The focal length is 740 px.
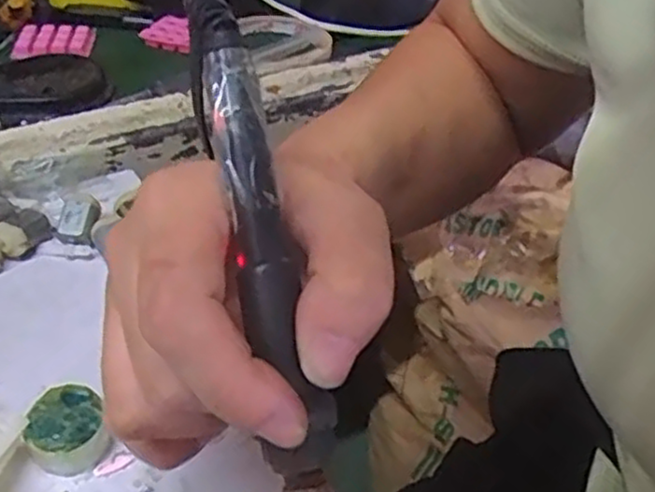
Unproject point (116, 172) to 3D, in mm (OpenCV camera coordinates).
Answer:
(-130, -45, 442)

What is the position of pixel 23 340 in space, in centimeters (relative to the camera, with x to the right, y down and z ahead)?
(-14.1, 4.4, 33.0)

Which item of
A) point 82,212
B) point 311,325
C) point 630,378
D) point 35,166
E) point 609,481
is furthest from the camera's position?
point 35,166

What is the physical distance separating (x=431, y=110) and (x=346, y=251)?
172 mm

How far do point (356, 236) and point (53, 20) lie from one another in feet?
1.61

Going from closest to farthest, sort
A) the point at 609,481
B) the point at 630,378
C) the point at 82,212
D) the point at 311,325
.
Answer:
the point at 311,325 < the point at 630,378 < the point at 609,481 < the point at 82,212

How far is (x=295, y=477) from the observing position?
189mm

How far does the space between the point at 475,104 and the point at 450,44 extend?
0.04 metres

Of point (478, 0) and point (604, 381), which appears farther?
point (478, 0)

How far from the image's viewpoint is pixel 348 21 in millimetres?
606

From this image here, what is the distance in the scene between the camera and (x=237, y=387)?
17.2 cm

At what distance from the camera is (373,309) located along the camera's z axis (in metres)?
0.19

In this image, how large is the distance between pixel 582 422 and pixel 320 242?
228mm

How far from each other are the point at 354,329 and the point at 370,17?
0.47 metres

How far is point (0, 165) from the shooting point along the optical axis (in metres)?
0.42

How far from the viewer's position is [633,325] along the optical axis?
23.4 cm

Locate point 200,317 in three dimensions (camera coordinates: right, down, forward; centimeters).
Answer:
(-3.0, 1.7, 17.3)

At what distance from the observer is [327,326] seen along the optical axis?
0.19 meters

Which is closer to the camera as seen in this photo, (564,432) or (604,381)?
(604,381)

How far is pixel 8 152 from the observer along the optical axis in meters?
0.43

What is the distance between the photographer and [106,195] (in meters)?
0.42
